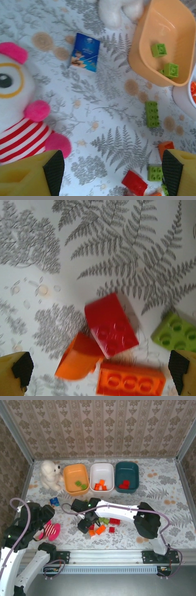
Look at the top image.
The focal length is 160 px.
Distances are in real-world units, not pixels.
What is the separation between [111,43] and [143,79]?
0.120 m

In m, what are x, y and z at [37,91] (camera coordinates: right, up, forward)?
(-0.110, 0.012, 0.305)

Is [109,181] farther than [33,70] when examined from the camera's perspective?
Yes

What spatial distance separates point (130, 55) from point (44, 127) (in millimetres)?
248

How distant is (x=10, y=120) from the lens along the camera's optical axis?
215mm

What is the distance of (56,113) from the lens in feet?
1.021

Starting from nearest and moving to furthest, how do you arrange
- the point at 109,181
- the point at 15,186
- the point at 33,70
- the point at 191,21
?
the point at 15,186 < the point at 33,70 < the point at 109,181 < the point at 191,21

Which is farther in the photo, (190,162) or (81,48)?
(81,48)

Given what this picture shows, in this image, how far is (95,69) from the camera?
1.079 ft

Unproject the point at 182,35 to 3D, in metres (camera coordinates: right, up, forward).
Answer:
(0.250, 0.185, 0.463)

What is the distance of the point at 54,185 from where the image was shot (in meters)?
0.083

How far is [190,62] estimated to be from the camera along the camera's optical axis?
1.312ft

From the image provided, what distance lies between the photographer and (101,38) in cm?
37.9

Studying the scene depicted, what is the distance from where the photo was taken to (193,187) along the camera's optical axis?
0.058 metres

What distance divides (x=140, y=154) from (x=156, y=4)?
402 mm

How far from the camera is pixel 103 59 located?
37.2 cm

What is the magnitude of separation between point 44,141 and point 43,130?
0.015 metres

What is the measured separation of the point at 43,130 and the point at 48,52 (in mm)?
159

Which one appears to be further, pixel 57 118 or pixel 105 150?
pixel 105 150

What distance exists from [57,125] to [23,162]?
0.235 metres

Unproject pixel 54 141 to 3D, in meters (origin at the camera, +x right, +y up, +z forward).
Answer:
(-0.061, -0.063, 0.240)

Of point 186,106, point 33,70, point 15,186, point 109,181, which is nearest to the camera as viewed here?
point 15,186

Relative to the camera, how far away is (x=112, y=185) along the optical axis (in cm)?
33.0
